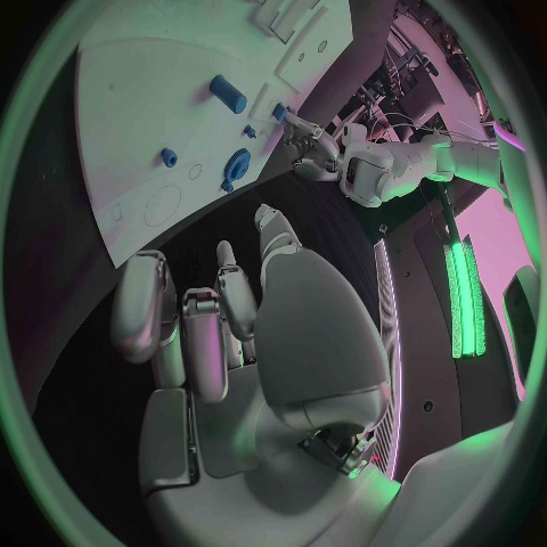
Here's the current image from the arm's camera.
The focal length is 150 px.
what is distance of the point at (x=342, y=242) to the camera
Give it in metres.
It's roughly 1.72 m from the lens.
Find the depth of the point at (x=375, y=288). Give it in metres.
Approximately 2.18 m.
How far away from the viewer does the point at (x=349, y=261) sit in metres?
Around 1.69 m.
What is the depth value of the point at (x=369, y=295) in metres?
Around 1.89 m.
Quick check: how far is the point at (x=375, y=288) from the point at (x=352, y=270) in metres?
Looks like 0.92 m.
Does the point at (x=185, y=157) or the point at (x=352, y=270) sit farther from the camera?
The point at (x=352, y=270).
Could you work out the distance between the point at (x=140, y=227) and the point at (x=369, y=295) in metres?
Best guess: 2.38 m.
